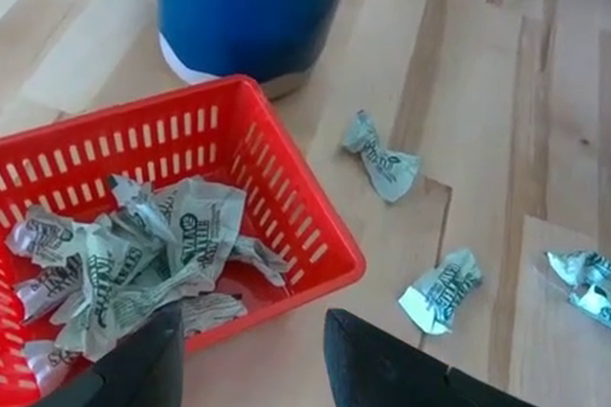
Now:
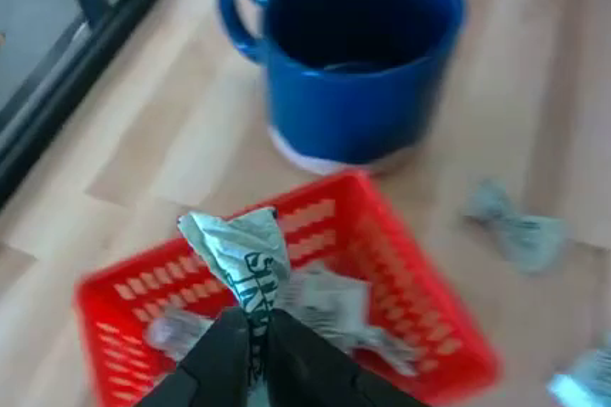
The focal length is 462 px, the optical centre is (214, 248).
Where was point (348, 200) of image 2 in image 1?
[235, 109]
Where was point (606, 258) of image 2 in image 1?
[450, 195]
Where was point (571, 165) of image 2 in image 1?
[431, 112]
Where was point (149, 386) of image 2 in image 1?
[8, 293]
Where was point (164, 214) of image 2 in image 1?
[35, 116]
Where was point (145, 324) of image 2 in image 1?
[8, 228]
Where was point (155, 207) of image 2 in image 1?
[27, 109]
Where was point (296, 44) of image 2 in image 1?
out of view
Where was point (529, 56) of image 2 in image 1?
[406, 12]
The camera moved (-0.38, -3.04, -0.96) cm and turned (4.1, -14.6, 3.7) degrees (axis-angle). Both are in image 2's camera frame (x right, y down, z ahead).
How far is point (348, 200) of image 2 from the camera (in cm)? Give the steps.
Same point in image 1: (235, 109)
Lens distortion: small
Corrected for the turn = (235, 109) rotated by (-4.1, 14.6, -3.7) degrees = (347, 134)
Parallax in y = 134 - 200 = -66 px
Pixels from centre = 134 - 248 = -114 px
Depth = (focal length * move down - pixels from centre * move ahead) / parallax = (462 * (-3.04) - (-114) * (-0.96)) / (-66) = (-1404.48 - 109.44) / (-66) = -1513.92 / (-66) = 22.9 cm
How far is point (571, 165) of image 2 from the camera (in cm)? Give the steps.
Same point in image 1: (431, 112)
Lens distortion: too large to triangulate
Depth by eye ≈ 26.6 cm
